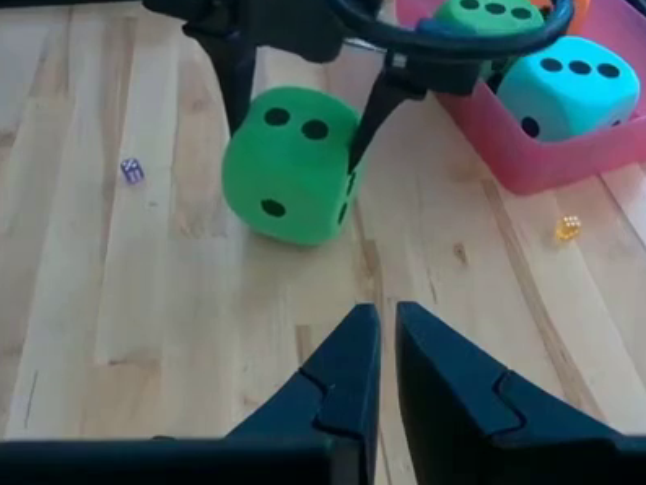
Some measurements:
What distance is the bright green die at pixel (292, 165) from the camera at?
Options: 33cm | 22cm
33cm

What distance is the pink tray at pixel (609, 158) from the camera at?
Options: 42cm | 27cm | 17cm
42cm

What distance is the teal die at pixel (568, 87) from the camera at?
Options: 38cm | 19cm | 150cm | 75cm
38cm

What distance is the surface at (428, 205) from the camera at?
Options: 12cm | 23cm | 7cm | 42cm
42cm

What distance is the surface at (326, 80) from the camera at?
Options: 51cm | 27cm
51cm

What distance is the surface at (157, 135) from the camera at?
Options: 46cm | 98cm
46cm

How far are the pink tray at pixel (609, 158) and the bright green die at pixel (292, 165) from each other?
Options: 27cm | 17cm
27cm

